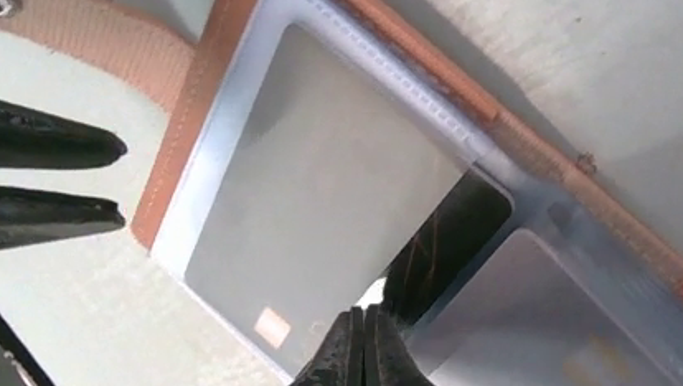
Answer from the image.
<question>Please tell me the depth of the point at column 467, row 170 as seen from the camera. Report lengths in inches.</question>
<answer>Its depth is about 5.0 inches.</answer>
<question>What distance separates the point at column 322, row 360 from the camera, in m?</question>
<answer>Roughly 0.111 metres.</answer>
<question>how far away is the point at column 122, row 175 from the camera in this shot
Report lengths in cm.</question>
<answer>Approximately 20.1 centimetres.</answer>
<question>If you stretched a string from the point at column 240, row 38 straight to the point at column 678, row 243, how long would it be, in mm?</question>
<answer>92 millimetres</answer>
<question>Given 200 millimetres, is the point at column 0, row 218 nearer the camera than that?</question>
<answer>Yes</answer>
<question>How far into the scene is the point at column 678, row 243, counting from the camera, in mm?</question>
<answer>Close to 119 millimetres.</answer>
